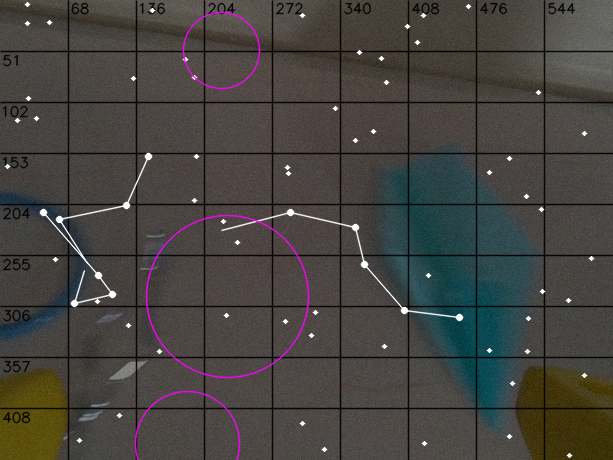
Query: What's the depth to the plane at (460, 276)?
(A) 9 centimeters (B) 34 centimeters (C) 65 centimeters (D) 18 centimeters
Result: B
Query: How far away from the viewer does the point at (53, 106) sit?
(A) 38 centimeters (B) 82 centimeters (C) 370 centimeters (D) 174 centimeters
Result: A
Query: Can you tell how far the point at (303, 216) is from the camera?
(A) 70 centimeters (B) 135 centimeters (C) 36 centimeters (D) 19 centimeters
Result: C
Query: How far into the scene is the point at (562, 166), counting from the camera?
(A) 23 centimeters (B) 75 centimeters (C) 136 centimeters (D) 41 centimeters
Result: D
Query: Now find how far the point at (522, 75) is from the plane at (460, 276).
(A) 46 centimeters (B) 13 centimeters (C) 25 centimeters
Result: C
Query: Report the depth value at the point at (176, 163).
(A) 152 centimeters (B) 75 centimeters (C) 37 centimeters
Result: C
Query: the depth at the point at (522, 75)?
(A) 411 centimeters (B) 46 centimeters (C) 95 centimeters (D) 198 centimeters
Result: B
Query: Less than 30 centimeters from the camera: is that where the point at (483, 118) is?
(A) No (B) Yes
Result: A
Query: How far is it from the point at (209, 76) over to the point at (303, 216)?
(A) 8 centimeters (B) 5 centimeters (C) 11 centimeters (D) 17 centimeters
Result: D
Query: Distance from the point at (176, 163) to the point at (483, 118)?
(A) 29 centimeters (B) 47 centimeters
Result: A
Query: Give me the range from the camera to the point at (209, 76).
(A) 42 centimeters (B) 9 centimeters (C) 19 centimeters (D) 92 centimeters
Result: A
